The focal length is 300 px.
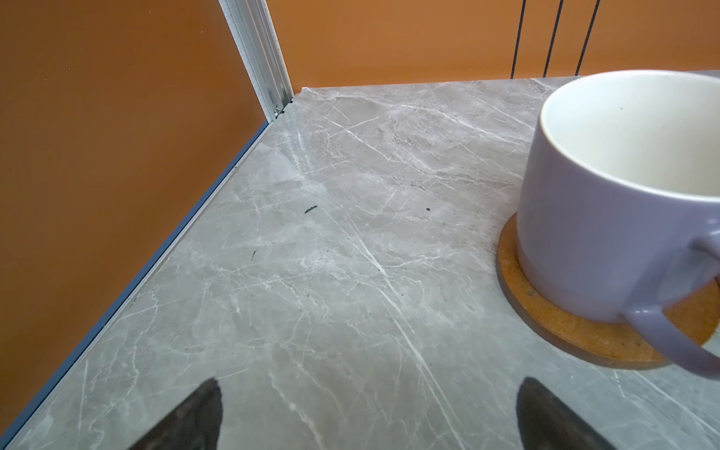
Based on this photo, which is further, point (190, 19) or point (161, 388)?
point (190, 19)

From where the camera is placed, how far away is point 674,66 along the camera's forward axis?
13.17 inches

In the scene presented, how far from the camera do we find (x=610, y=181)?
101mm

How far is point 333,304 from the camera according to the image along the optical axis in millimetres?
204

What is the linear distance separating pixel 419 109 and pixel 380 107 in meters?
0.050

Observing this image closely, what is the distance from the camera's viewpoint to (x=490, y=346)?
168 millimetres

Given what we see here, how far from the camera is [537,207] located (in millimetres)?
140

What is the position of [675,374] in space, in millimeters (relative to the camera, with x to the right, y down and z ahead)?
(153, 68, 143)

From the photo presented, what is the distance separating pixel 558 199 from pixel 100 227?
33.4 centimetres

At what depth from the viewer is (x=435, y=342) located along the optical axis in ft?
0.573

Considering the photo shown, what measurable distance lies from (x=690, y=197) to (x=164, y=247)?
0.393 meters

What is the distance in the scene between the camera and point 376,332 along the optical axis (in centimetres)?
18.5

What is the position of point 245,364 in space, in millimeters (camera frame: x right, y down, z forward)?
(-70, 79, 189)

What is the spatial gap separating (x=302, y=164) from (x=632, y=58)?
15.55 inches

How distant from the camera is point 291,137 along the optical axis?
36.0cm

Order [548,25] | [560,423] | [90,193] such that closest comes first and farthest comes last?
[560,423] < [90,193] < [548,25]

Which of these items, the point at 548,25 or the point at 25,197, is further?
the point at 548,25

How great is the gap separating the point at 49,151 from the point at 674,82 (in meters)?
0.384

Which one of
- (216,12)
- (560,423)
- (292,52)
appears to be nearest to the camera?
(560,423)

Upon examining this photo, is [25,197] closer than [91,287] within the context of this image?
Yes

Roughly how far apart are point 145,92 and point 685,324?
431 mm

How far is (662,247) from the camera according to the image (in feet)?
0.337

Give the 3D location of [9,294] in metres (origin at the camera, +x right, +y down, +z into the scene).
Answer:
(-0.239, 0.045, 0.217)
